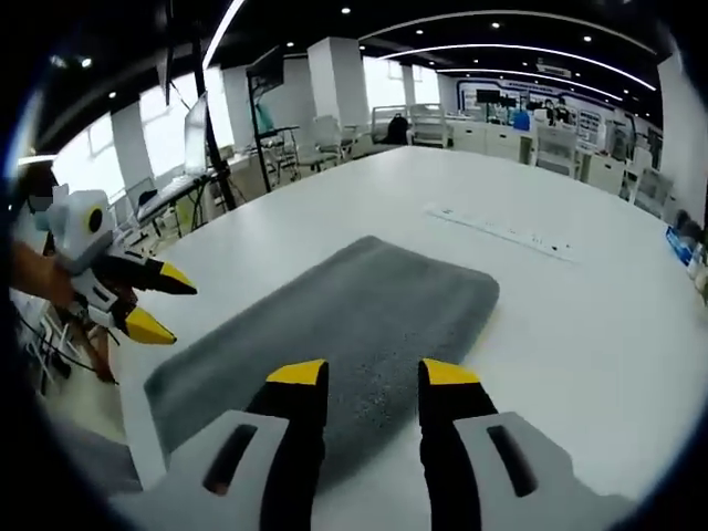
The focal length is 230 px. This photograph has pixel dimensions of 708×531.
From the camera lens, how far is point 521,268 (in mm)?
258

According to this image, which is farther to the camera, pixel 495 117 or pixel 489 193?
pixel 495 117

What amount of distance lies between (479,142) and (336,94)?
105.79 inches

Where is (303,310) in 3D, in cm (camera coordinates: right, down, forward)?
(-6.9, 5.7, 24.7)

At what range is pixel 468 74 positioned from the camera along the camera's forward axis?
4.844 m

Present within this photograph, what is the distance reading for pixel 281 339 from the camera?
0.711 feet

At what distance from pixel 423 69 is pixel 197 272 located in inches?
292.95

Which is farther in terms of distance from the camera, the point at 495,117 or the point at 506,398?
the point at 495,117

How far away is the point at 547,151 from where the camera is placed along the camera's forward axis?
5.246 feet

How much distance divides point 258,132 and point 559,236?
6.289ft

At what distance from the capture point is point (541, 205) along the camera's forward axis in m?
0.402

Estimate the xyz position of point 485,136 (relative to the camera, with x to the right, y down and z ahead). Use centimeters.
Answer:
(126.2, -129.5, 201.8)

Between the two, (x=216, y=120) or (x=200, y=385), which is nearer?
(x=200, y=385)

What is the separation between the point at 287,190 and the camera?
0.620m

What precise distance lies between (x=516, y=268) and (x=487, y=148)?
95.18 inches

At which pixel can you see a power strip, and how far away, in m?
[503,231], 0.331 m

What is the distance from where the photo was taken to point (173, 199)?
477 millimetres

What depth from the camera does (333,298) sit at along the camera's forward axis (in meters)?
0.258
